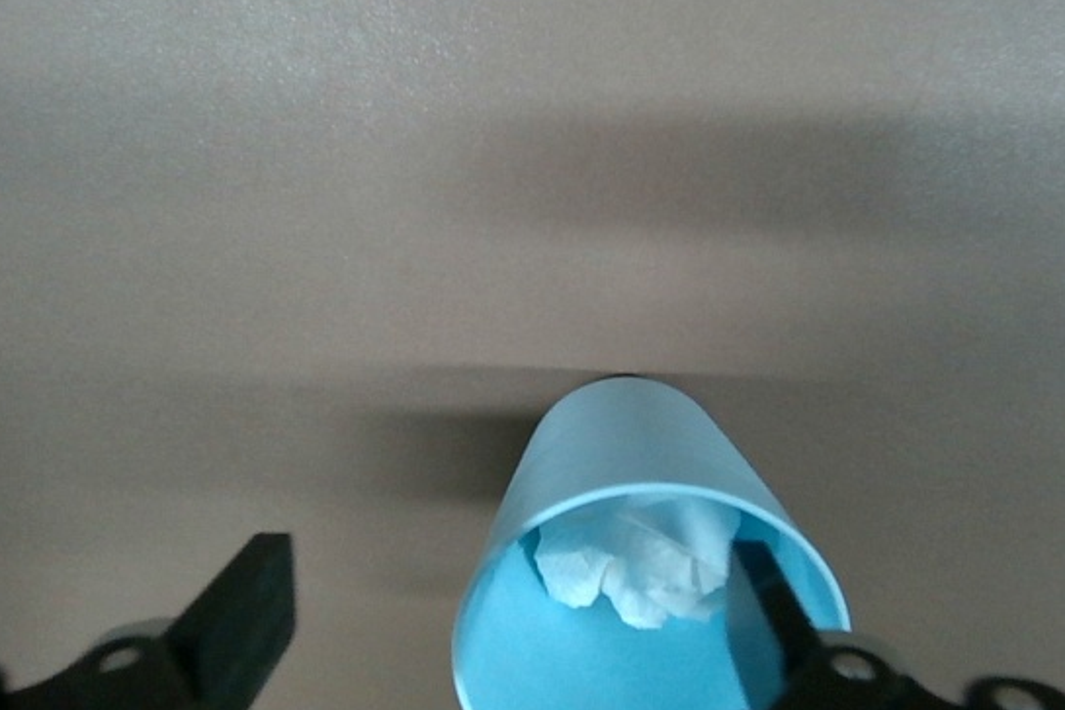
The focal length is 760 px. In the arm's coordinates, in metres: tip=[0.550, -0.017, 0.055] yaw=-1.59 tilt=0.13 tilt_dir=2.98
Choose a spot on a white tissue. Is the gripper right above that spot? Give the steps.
White tissue: pixel (655, 552)
Going straight down, the gripper lands at: (528, 458)
Error right in the picture ≈ 0.033 m
Error up in the picture ≈ -0.008 m
Picture right, in the arm's axes = (cos(yaw), sin(yaw)) = (cos(-1.59), sin(-1.59)) = (-0.019, -1.000)
Picture up, in the arm's axes = (-sin(yaw), cos(yaw)) = (1.000, -0.019)
Move = error right · picture right + error up · picture up = 0.033 · (-0.019, -1.000) + (-0.008) · (1.000, -0.019) = (-0.009, -0.033) m
Goal = tip + move = (0.550, -0.017) + (-0.009, -0.033) = (0.541, -0.050) m
Length of the move = √((-0.009)² + (-0.033)²) = 0.034 m
Lined up (within 0.02 m)? 0.034 ≥ 0.02, so no
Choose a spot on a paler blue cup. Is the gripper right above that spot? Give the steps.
Paler blue cup: pixel (555, 679)
Going straight down, the gripper lands at: (528, 458)
Error right in the picture ≈ 0.009 m
Error up in the picture ≈ -0.030 m
Picture right, in the arm's axes = (cos(yaw), sin(yaw)) = (cos(-1.59), sin(-1.59)) = (-0.019, -1.000)
Picture up, in the arm's axes = (-sin(yaw), cos(yaw)) = (1.000, -0.019)
Move = error right · picture right + error up · picture up = 0.009 · (-0.019, -1.000) + (-0.030) · (1.000, -0.019) = (-0.030, -0.008) m
Goal = tip + move = (0.550, -0.017) + (-0.030, -0.008) = (0.520, -0.025) m
Length of the move = √((-0.030)² + (-0.008)²) = 0.031 m
Lined up (within 0.02 m)? 0.031 ≥ 0.02, so no
